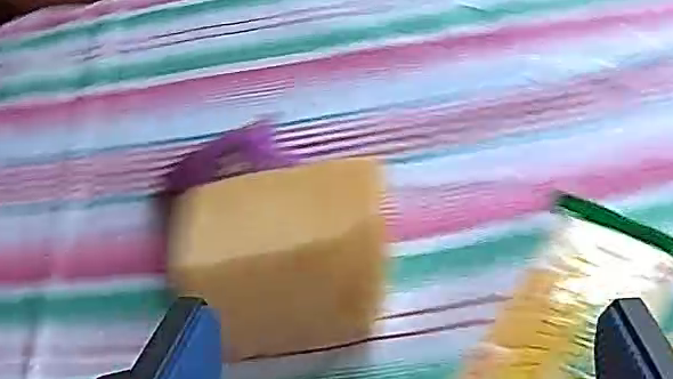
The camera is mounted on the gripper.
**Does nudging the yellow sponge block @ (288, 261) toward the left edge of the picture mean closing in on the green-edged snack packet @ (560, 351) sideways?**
no

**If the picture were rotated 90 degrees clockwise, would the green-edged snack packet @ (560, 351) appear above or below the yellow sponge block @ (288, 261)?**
below

